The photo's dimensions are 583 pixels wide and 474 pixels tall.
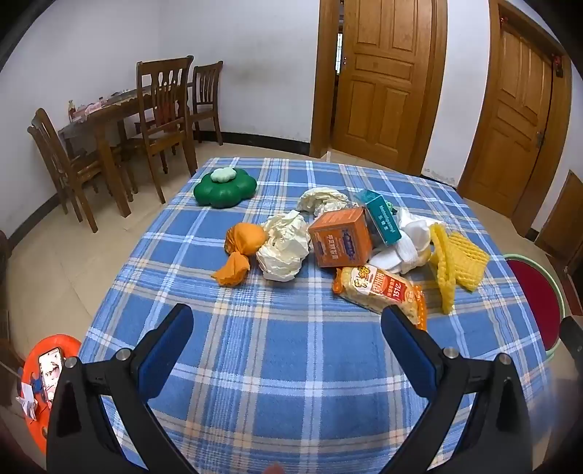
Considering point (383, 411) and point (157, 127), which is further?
point (157, 127)

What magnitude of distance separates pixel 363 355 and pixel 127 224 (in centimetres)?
152.5

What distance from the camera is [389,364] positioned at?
0.155 metres

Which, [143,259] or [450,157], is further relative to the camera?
[450,157]

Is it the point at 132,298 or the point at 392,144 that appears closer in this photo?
the point at 132,298

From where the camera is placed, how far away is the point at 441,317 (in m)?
0.184

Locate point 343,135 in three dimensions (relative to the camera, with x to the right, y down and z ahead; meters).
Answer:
(0.535, -1.027, 1.964)

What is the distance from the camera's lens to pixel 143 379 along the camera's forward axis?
5.3cm

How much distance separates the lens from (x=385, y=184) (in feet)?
1.282

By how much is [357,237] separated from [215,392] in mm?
176

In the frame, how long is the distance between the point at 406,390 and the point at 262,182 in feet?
1.168

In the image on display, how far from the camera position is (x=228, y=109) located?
193.9 centimetres

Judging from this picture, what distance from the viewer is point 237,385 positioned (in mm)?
143

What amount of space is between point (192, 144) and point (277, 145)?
2.676 ft

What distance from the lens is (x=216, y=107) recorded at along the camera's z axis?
1.872 m

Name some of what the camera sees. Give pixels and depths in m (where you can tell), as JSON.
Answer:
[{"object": "phone", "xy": [47, 371]}, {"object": "orange box", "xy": [340, 237], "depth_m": 0.200}, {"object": "teal box", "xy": [381, 218], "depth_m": 0.203}, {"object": "orange wrapper", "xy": [240, 251], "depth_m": 0.216}, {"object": "blue plaid tablecloth", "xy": [284, 350], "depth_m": 0.167}, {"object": "snack bag", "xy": [383, 291], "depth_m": 0.187}]

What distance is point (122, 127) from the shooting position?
1753mm

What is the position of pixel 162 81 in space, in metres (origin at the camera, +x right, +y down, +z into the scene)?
(-0.722, -0.914, 0.883)
